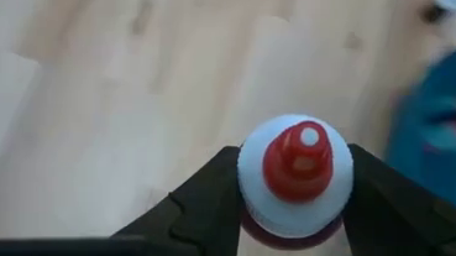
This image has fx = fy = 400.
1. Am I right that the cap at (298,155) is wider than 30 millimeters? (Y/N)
N
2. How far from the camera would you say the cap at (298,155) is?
About 7.8 centimeters from the camera.
